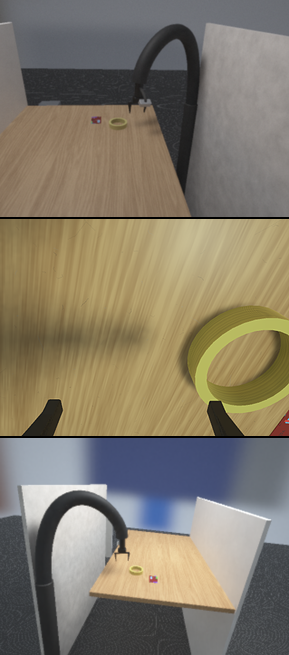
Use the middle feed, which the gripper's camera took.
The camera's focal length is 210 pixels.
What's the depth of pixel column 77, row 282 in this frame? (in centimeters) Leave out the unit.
15.0

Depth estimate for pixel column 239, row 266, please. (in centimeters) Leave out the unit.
15.3

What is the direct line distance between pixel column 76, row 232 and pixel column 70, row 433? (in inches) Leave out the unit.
7.7

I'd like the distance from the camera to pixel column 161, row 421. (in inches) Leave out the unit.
8.8

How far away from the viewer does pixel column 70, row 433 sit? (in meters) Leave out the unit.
0.221

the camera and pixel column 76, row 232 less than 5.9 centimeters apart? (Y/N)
N

